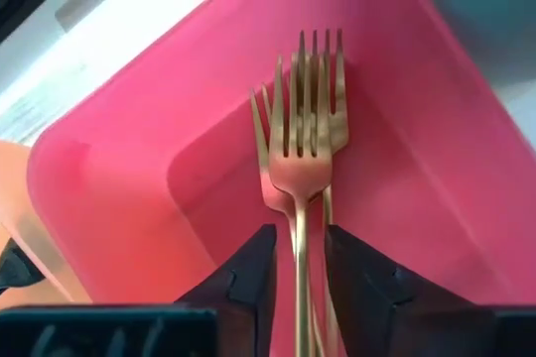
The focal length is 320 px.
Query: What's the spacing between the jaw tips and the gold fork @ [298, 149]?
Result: Something like 0.038 metres.
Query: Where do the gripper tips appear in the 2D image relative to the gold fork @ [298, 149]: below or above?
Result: The gripper tips appear below the gold fork @ [298, 149] in the 2D image.
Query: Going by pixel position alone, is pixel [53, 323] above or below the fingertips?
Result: In the image, pixel [53, 323] is below the fingertips.
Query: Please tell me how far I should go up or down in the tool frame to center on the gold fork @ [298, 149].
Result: Shift 0.023 metres up.
